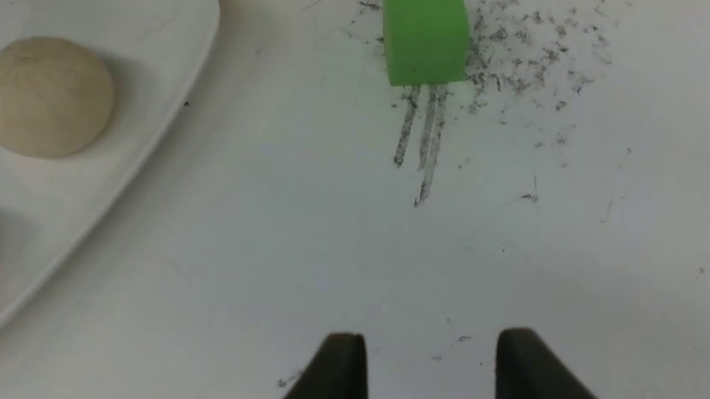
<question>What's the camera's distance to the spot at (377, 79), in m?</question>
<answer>0.358 m.</answer>
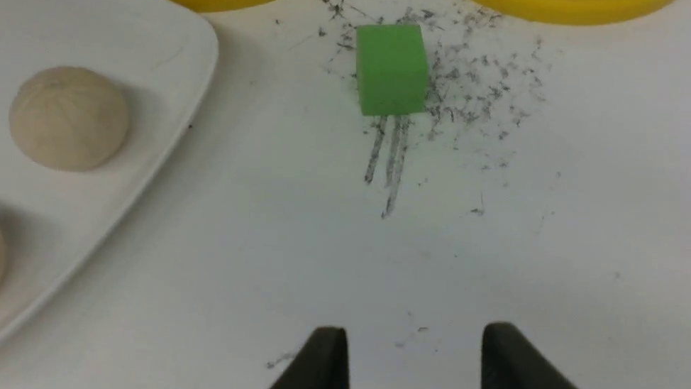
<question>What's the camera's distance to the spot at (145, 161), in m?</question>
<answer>0.328 m.</answer>
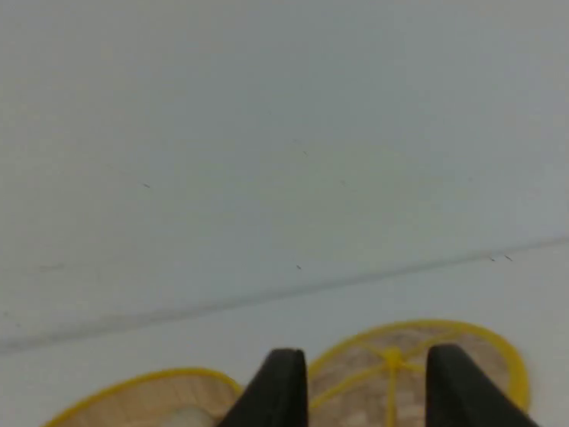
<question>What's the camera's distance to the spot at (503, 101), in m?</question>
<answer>0.739 m.</answer>
